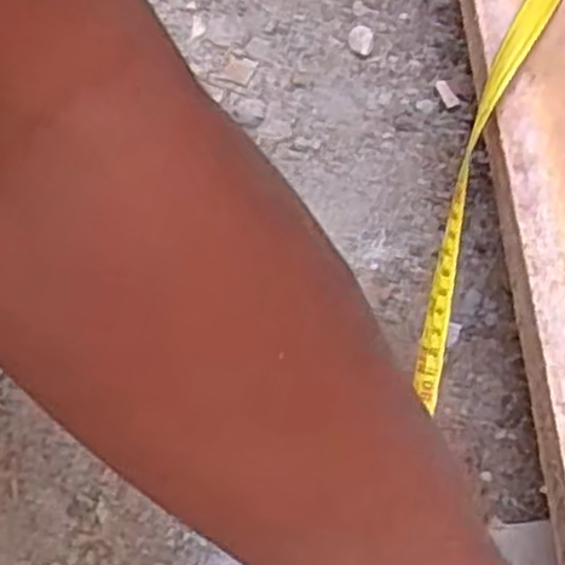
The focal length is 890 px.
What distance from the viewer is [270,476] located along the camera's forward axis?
8.18 inches

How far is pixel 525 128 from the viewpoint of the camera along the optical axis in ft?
1.470

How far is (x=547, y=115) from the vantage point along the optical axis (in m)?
0.452

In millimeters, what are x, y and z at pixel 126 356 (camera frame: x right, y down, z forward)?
(-31, 14, 183)

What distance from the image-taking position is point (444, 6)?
23.80 inches

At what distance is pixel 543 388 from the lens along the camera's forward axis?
1.261 ft

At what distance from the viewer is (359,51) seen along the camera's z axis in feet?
1.943

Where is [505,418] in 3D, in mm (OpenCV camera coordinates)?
(117, 70, 465)

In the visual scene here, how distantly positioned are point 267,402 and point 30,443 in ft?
1.062

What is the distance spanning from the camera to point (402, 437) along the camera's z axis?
22.5cm

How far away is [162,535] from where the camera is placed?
456 mm

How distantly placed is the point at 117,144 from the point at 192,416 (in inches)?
2.43

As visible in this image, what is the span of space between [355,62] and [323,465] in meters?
0.428

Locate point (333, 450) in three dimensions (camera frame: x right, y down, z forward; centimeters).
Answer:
(1.2, 3.8, 20.9)

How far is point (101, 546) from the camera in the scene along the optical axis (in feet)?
1.506

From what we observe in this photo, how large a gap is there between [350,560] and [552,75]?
0.328 metres
